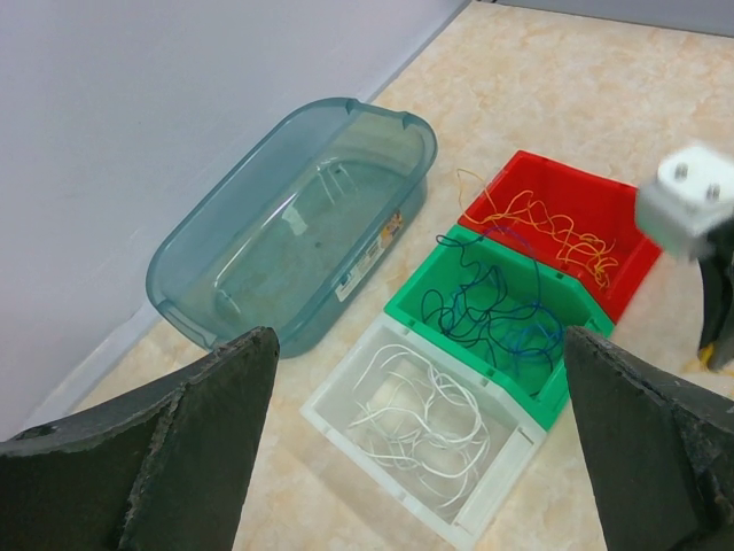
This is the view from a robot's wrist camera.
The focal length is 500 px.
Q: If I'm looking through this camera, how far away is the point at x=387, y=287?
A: 59.0 centimeters
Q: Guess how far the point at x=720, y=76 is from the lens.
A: 59.7 centimeters
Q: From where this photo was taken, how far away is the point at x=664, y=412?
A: 8.2 centimeters
